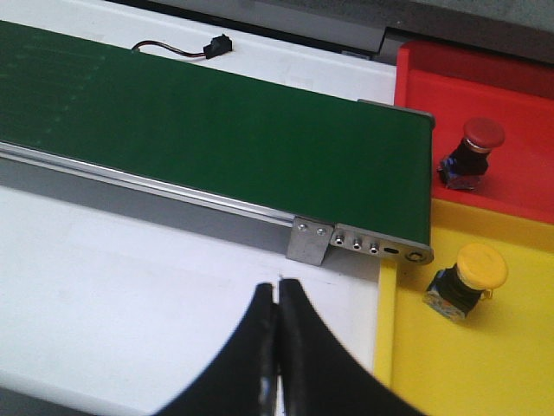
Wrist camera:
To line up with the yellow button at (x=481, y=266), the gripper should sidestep right.
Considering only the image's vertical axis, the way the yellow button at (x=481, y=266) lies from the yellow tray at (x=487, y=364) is up.
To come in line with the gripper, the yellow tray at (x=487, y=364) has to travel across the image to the left.
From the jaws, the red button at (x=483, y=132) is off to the right as seen in the photo.
